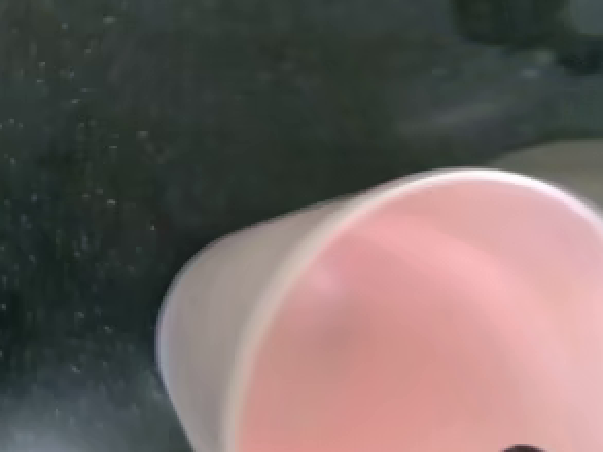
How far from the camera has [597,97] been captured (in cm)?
24.5

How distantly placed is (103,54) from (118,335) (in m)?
0.07

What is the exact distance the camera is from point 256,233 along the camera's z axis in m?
0.17

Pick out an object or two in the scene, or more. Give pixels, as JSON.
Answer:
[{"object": "pink cup", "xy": [437, 395]}]

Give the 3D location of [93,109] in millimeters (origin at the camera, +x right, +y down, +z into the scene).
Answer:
(-51, -29, 161)

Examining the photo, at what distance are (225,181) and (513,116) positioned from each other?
9.9cm

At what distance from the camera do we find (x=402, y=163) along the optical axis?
0.21 meters

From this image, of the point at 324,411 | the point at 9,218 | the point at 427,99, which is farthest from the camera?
the point at 427,99

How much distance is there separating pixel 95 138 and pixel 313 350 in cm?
8.1

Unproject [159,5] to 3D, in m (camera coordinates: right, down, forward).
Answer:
(-0.036, -0.056, 0.170)

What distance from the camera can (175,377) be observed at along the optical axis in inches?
6.25

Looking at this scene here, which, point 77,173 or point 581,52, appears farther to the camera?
point 581,52

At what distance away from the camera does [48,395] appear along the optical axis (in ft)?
0.50

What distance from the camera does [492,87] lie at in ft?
0.73

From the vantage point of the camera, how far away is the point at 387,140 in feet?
0.67

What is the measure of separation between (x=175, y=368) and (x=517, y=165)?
128 millimetres

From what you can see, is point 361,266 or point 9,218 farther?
point 361,266

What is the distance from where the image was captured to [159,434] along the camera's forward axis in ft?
0.54
